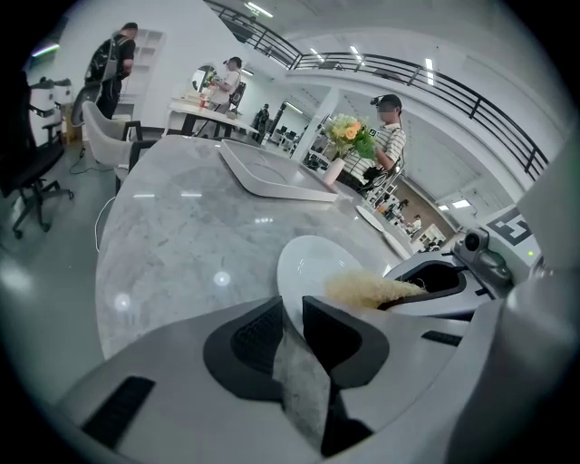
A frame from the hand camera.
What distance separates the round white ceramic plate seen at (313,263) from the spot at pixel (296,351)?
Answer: Close to 0.097 metres.
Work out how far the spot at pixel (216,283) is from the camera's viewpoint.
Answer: Roughly 0.097 metres from the viewpoint.
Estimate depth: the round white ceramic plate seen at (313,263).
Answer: The camera is 0.164 metres from the round white ceramic plate seen at (313,263).
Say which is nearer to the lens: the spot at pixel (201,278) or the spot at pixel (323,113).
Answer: The spot at pixel (201,278), I think.
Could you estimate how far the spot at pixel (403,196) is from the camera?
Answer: Close to 4.547 metres.
